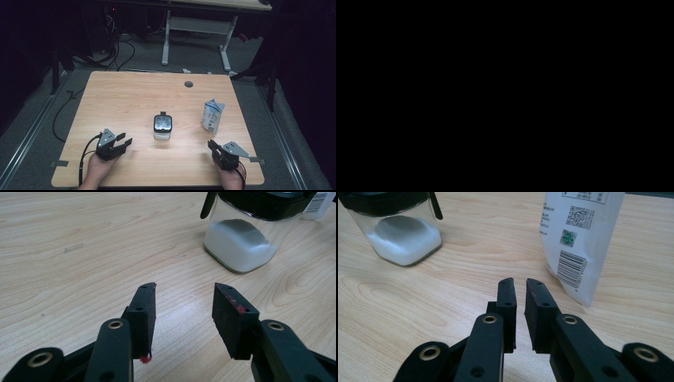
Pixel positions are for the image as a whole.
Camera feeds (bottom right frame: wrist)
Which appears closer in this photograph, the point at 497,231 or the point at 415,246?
the point at 415,246

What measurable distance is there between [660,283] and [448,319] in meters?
0.230

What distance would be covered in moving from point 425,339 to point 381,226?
142 mm

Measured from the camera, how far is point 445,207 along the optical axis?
1.174 ft

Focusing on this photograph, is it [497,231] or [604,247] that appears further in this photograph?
[497,231]

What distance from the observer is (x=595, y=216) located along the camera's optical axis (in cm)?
12.8

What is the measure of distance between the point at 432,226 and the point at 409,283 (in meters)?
0.082

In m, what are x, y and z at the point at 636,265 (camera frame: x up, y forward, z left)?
(0.027, 0.214, -0.164)

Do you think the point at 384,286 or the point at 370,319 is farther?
the point at 384,286

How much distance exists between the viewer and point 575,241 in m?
0.147

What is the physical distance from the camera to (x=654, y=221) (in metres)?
0.301

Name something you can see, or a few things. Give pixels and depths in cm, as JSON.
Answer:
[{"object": "jar", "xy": [400, 235], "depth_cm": 20.2}, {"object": "bag", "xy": [580, 243], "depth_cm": 14.5}]

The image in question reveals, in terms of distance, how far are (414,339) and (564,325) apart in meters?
0.131

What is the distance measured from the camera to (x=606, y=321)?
6.15 inches

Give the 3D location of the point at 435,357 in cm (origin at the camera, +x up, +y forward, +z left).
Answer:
(-2.3, 5.5, 2.3)

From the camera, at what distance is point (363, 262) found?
226 millimetres

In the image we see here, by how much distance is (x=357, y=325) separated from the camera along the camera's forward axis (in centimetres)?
15.7

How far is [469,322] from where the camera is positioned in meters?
0.158
